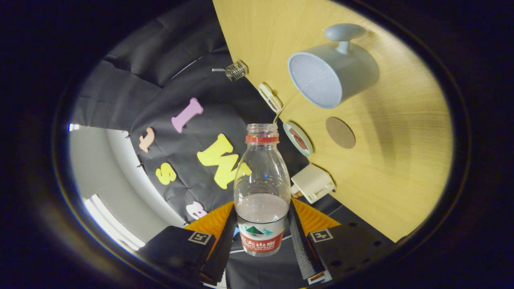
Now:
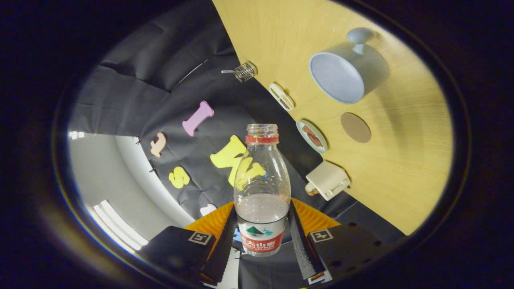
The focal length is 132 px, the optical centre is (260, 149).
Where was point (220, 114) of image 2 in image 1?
[209, 112]
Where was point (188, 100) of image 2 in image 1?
[179, 96]
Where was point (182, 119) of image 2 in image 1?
[172, 115]
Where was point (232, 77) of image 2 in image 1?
[223, 76]
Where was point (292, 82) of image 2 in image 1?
[281, 83]
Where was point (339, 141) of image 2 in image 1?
[324, 145]
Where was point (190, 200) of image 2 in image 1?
[177, 197]
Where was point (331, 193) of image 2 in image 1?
[315, 196]
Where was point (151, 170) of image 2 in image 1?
[138, 165]
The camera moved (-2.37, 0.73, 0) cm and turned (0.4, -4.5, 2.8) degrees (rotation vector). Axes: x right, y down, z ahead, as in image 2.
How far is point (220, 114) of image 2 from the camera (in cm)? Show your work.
In image 1: (209, 112)
Lens distortion: too large to triangulate
Depth by eye ≈ 87.0 cm
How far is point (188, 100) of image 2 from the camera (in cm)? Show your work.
In image 1: (179, 96)
Lens distortion: too large to triangulate
Depth by eye ≈ 90.0 cm
